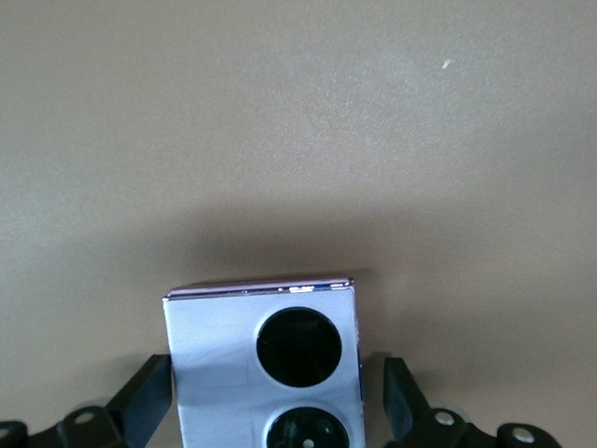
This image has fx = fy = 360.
* **the lilac phone at pixel (266, 373) lateral offset:** left by 0.003 m
